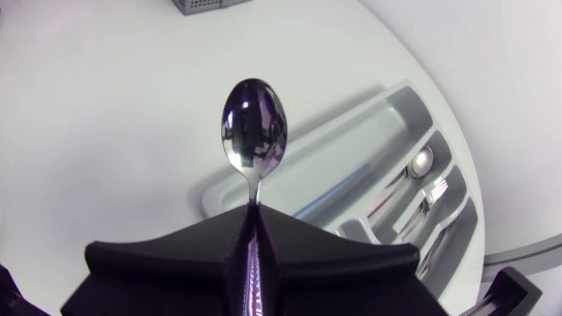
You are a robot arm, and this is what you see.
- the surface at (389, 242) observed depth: 227 millimeters
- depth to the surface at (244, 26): 323 millimeters
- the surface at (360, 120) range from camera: 309 millimeters
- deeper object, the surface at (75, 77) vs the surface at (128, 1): the surface at (128, 1)
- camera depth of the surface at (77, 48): 212 millimeters
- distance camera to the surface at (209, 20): 305 millimeters
